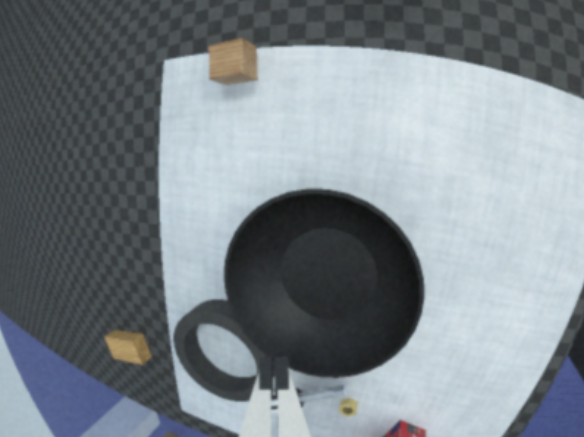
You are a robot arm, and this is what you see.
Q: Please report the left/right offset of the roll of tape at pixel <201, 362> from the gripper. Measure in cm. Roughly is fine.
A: 7 cm to the left
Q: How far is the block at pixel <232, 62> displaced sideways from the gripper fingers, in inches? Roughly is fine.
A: 1 in to the left
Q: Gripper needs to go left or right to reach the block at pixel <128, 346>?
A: left
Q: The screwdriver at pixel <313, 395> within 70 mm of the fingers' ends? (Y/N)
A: N
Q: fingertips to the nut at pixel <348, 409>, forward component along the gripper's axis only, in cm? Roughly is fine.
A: 5 cm
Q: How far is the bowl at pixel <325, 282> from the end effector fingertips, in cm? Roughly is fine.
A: 10 cm
